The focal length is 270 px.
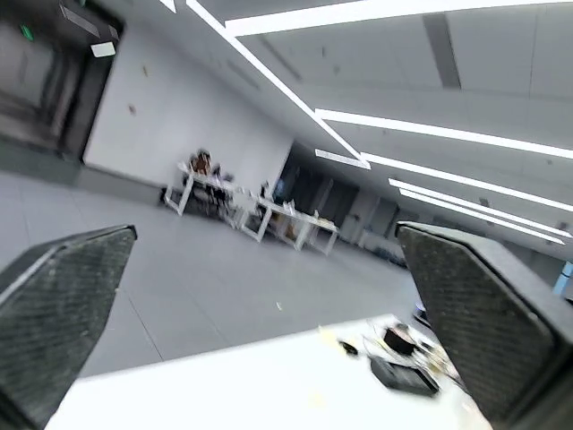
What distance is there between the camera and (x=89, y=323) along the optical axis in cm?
7.3

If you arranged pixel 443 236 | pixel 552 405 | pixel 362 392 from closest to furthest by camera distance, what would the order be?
pixel 552 405 → pixel 443 236 → pixel 362 392

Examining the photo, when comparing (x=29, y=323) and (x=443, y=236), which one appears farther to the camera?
(x=443, y=236)

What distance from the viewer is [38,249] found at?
60mm

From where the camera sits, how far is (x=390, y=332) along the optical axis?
3.008ft

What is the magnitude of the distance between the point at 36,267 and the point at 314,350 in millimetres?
742

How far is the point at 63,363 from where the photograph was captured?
0.203 feet

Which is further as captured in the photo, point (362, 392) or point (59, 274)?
point (362, 392)

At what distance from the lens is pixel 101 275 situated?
78 mm

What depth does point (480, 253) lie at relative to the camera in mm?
62

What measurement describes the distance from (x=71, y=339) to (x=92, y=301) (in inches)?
0.46

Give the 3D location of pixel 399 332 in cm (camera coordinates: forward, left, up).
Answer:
(92.9, -39.4, -36.4)

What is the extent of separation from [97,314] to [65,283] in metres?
0.019

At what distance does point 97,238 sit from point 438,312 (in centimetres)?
9.6

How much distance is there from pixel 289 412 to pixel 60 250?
54.0 cm

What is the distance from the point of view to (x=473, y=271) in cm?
6.2

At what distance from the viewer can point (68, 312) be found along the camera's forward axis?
0.208 feet

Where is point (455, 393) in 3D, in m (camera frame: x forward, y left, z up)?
(0.807, -0.509, -0.498)

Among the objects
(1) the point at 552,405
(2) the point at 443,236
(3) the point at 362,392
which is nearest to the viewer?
(1) the point at 552,405

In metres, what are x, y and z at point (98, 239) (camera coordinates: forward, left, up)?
(0.076, 0.052, -0.004)

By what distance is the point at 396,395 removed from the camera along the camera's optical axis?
66.4 cm

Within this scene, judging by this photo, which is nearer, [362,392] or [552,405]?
[552,405]

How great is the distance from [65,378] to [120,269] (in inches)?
1.34
